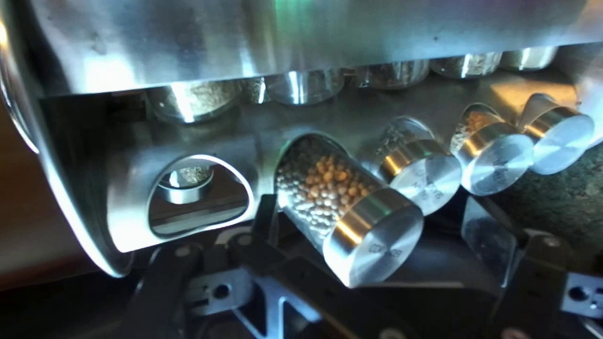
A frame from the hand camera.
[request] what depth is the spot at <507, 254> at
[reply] About 12.7 centimetres.
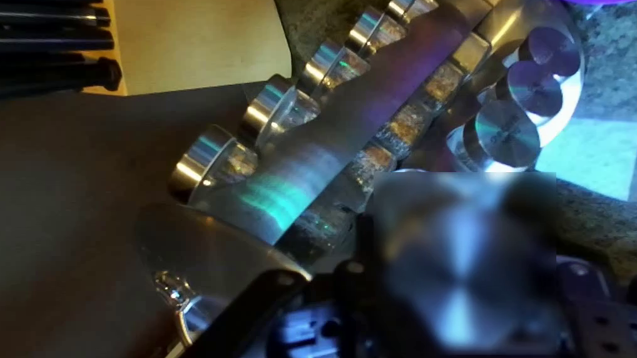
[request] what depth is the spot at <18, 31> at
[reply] About 35.6 centimetres.
